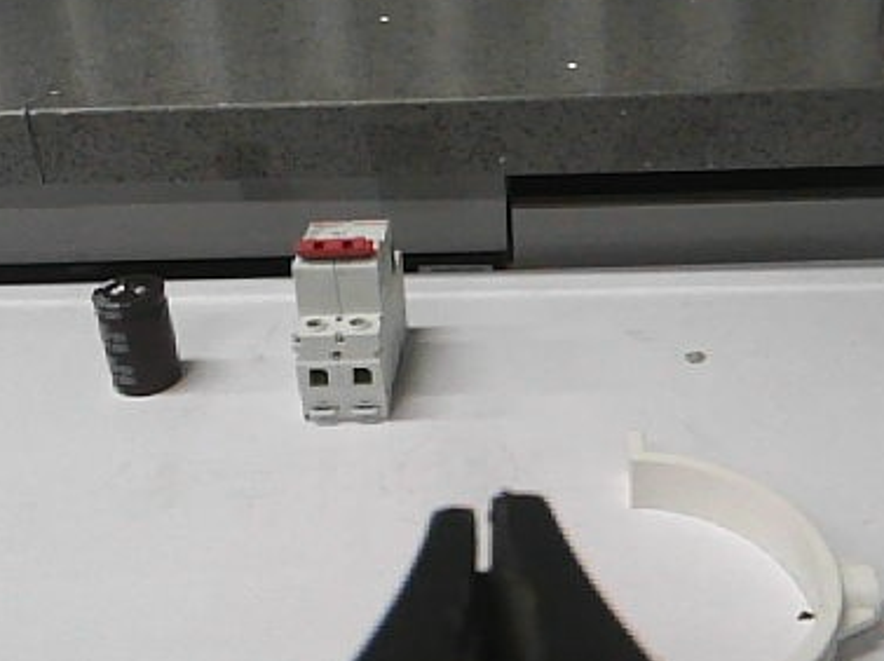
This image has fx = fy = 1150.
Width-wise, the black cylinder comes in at 2.8 cm.
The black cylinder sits 48.7 cm from the camera.
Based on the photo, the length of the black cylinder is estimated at 5.2 cm.
